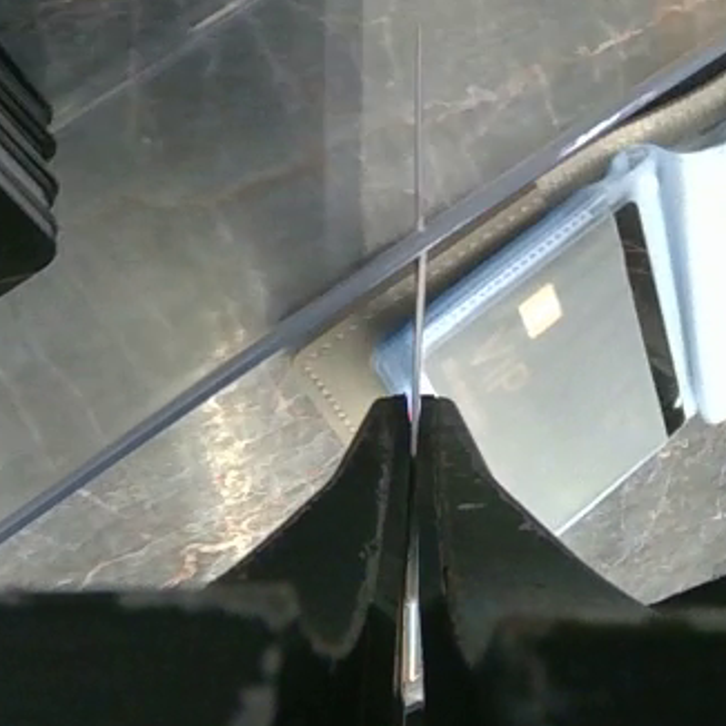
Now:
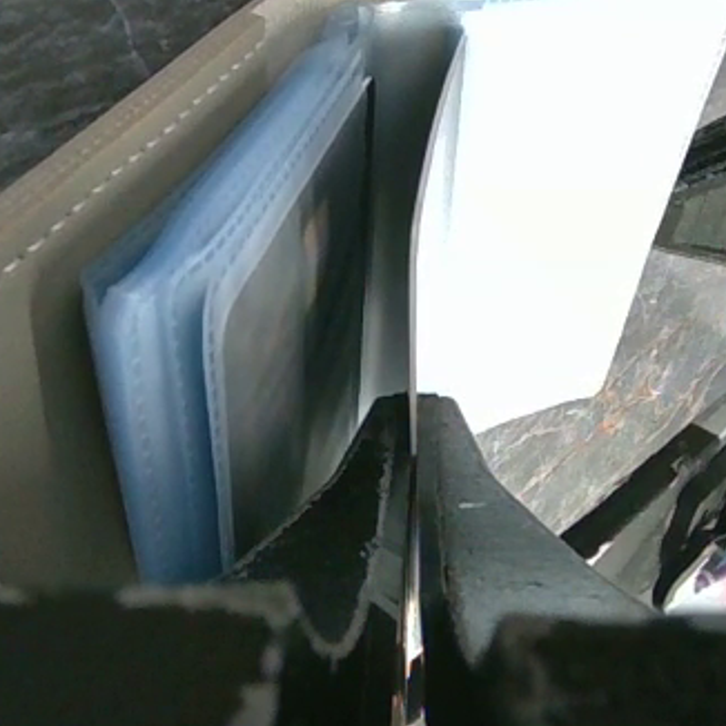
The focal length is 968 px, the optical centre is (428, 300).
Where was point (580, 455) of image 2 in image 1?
out of view
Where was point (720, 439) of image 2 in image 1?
out of view
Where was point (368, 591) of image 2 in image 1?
on the gripper
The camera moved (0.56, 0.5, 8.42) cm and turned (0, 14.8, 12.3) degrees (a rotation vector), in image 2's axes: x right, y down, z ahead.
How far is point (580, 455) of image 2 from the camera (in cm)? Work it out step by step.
Match in image 1: out of view, so can't triangulate
Depth by eye ≈ 28.3 cm
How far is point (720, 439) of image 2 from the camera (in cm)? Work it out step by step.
Match in image 1: out of view, so can't triangulate
Depth by eye ≈ 39.7 cm
